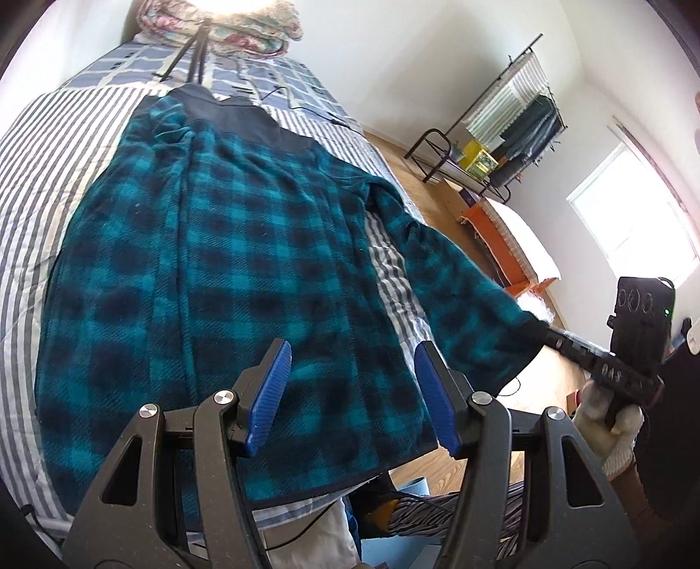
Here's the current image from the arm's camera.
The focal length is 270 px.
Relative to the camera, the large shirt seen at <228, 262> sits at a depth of 0.27 metres.
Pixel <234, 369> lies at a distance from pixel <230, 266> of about 0.11 metres.
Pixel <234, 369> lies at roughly 0.21 metres from the camera.
